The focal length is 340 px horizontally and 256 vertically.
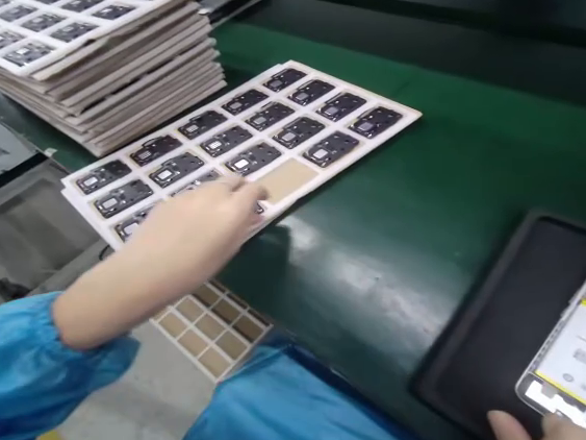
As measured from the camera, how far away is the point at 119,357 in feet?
0.87

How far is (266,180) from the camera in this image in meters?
0.40

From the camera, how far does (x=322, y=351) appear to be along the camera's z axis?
329 millimetres

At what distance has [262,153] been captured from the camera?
0.42 metres

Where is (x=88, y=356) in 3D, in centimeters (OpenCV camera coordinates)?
(-13.2, 11.3, 23.7)

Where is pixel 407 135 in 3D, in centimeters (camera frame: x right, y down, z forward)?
(14.5, -14.3, 41.1)

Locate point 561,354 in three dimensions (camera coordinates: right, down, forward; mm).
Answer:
(204, 131, 290)

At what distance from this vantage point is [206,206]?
0.839 ft

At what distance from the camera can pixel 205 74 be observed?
1.571 ft

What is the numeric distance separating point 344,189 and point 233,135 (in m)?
0.18

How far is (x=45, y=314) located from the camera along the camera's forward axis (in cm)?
22.7

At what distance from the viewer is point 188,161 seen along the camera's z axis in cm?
43.0

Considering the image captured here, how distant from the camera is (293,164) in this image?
0.40 metres
